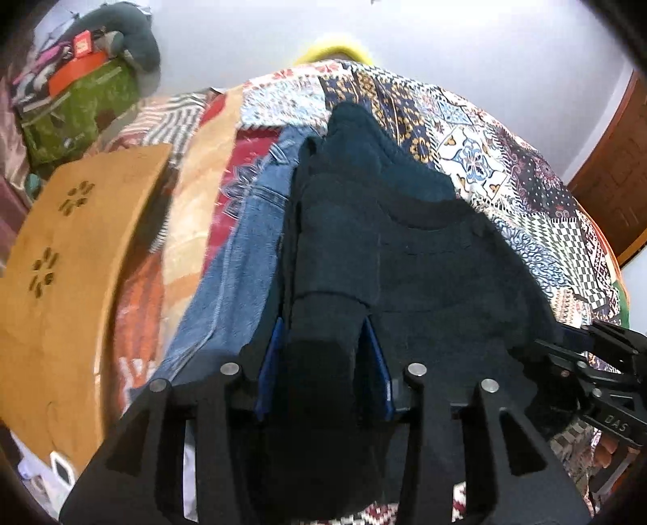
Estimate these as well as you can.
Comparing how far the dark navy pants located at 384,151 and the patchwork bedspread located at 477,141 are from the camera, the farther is the patchwork bedspread.
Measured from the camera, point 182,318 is 16.0 centimeters away.
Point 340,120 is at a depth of 18.5 centimeters.
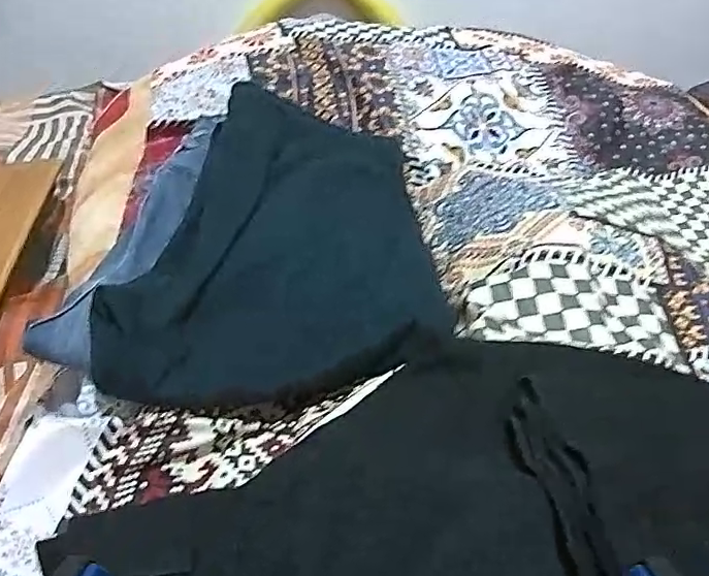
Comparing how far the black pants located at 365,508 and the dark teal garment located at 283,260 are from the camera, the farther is the dark teal garment.
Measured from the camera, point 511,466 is 25.9 centimeters away.
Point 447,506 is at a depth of 24.7 centimeters.
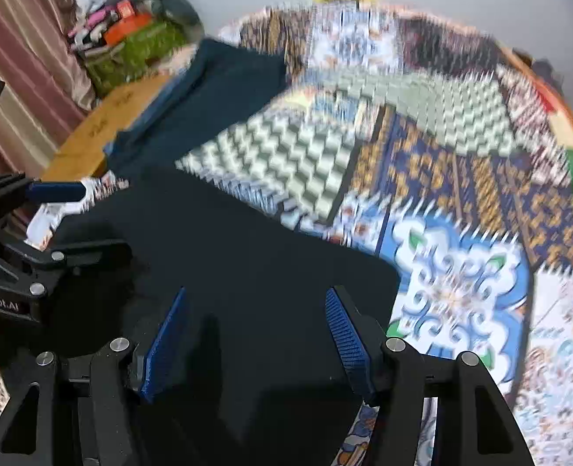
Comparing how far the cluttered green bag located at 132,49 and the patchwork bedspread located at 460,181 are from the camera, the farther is the cluttered green bag.
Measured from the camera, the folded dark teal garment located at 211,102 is 40.0 centimeters away.
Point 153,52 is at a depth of 111.6 centimeters.
